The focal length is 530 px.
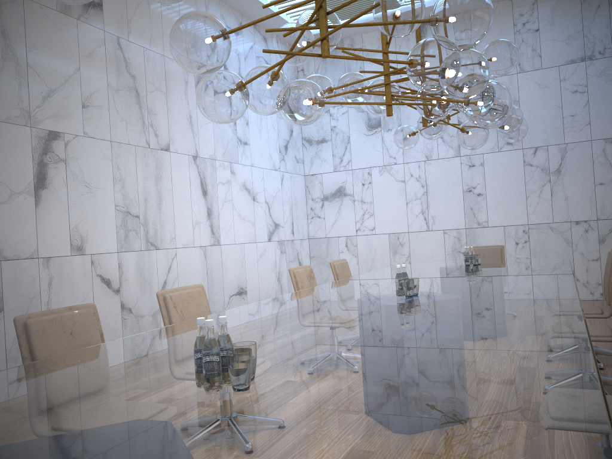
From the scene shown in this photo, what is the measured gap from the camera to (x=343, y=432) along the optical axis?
1184 millimetres

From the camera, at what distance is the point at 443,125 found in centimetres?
495

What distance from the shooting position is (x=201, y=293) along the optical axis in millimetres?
3752

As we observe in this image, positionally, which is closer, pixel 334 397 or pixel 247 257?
pixel 334 397

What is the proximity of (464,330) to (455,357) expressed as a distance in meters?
0.50

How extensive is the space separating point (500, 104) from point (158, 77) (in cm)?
487

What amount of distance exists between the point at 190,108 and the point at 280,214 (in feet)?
9.12

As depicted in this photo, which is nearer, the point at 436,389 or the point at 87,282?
the point at 436,389

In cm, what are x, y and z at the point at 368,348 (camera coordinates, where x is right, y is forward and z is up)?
(24, 203, -46)

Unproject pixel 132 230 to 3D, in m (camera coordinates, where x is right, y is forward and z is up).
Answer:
(-2.01, 6.16, -0.01)

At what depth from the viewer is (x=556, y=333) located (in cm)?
208

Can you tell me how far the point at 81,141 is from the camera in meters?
5.58

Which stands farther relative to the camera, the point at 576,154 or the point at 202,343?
the point at 576,154

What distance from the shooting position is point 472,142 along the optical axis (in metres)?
4.73

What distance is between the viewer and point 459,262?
22.3 ft

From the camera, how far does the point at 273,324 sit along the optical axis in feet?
9.03

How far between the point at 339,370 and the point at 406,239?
805 cm

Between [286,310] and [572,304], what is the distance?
5.25ft

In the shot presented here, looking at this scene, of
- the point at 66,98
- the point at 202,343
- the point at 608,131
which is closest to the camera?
the point at 202,343

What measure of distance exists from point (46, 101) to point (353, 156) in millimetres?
5905

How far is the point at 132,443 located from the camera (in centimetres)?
120

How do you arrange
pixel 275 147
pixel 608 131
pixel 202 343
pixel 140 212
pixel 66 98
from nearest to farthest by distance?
1. pixel 202 343
2. pixel 66 98
3. pixel 140 212
4. pixel 608 131
5. pixel 275 147

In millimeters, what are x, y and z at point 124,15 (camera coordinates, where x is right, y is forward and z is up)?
(-2147, 6272, 2536)
